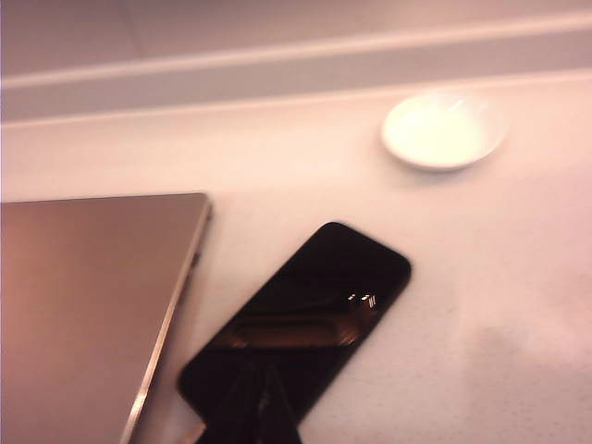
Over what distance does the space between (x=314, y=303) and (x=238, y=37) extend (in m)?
0.304

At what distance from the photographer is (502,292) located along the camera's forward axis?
0.284 metres

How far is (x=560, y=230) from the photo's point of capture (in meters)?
0.309

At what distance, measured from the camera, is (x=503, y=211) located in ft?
1.076

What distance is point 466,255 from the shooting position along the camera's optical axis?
0.306 metres

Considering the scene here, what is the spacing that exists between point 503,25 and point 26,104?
0.543 m

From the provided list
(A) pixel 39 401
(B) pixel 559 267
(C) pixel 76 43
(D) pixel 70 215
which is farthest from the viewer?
(C) pixel 76 43

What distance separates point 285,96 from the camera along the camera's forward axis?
472 millimetres

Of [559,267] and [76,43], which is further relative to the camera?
[76,43]

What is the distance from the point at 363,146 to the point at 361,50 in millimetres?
103

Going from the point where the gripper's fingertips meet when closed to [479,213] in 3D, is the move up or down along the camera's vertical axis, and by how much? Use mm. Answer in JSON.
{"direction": "up", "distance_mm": 43}

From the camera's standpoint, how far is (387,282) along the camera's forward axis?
0.947 ft

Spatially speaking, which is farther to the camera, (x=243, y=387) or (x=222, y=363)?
(x=222, y=363)

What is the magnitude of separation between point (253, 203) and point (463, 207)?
17.6 cm

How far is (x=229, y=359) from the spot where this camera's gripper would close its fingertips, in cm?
18.3

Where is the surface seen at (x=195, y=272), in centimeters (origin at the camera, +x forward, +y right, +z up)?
(33.1, -8.3, -4.1)

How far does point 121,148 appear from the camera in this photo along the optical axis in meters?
0.463

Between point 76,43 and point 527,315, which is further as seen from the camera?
point 76,43

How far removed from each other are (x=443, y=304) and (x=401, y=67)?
262 mm

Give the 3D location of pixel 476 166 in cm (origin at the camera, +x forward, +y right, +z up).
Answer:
(36.3, 15.1, 4.6)

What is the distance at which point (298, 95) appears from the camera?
0.470 m

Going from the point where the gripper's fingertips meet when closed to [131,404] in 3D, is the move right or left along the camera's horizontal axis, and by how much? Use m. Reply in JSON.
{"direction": "left", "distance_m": 0.089}

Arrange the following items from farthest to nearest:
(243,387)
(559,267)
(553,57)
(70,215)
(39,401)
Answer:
(553,57) > (70,215) > (559,267) > (39,401) > (243,387)

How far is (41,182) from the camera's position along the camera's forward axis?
0.443 m

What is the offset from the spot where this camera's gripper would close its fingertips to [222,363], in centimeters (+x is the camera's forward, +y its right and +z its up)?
(17.2, -4.1, -5.3)

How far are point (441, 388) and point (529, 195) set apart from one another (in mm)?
177

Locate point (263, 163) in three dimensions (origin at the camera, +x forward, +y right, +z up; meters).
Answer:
(0.410, -0.037, 0.056)
